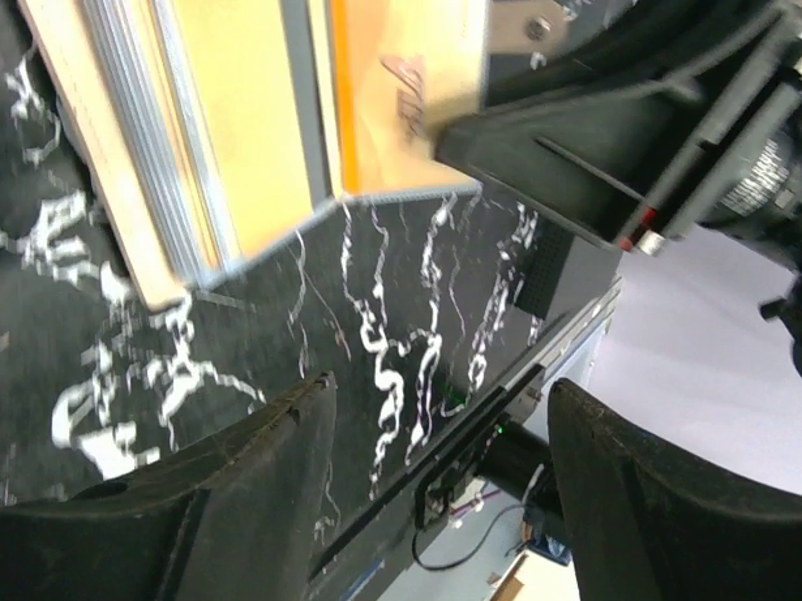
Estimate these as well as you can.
How far would my fingertips travel in a straight line to get to the tan credit card seen at (410, 55)?
Answer: 127mm.
